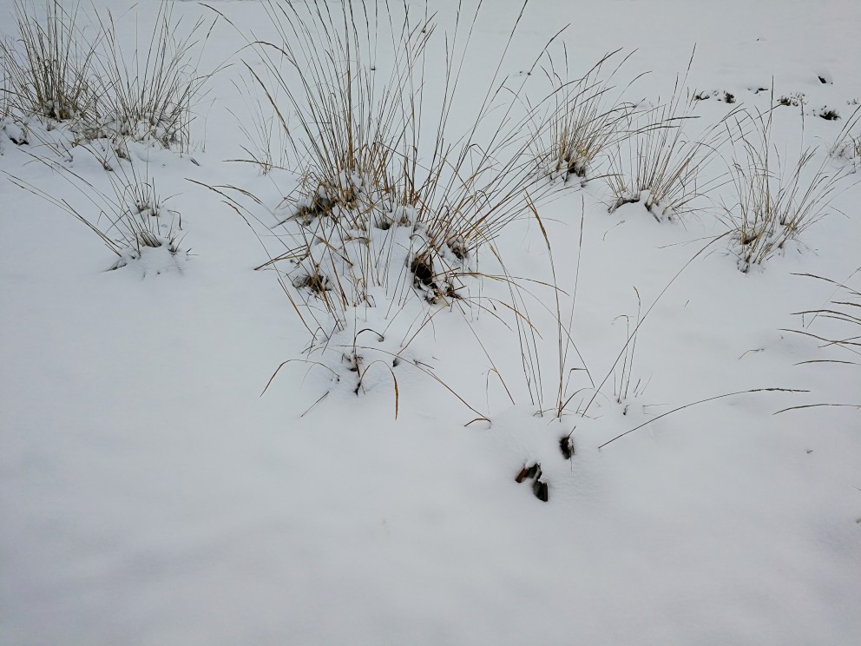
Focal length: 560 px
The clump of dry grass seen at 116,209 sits 136.1 cm from the camera.
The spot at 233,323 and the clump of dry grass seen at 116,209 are 52.6 cm apart.
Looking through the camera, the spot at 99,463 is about 87.6 cm away.
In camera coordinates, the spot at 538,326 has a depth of 119.5 cm.
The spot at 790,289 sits 135.4 cm from the camera.
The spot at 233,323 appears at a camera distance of 110.9 cm.
